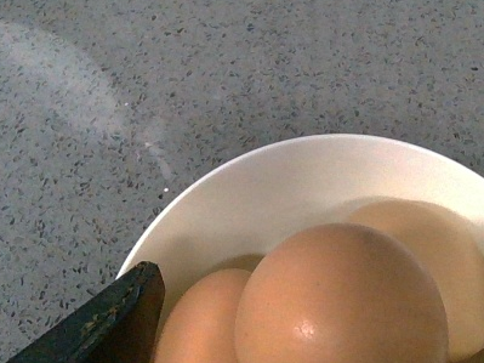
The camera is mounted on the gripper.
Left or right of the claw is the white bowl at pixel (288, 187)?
left
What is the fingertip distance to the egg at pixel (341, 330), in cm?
approximately 2.1 cm
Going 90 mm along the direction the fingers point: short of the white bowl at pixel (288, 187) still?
no
